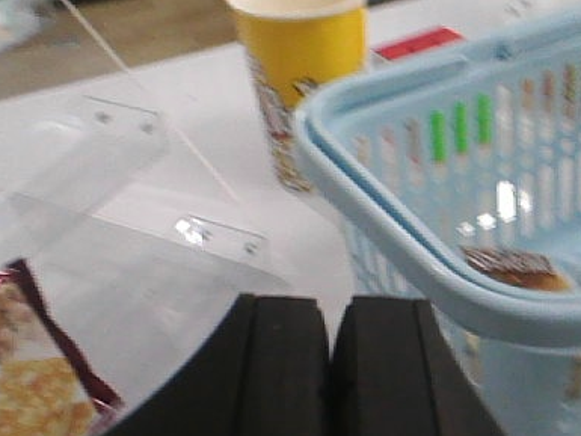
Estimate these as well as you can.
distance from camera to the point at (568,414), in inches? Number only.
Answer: 14.0
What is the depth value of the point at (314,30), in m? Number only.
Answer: 0.575
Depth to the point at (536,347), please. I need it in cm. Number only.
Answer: 28.8
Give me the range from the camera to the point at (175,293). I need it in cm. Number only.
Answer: 59.9
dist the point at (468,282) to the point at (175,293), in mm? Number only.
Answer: 344
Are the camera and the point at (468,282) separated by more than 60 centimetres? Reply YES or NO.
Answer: NO
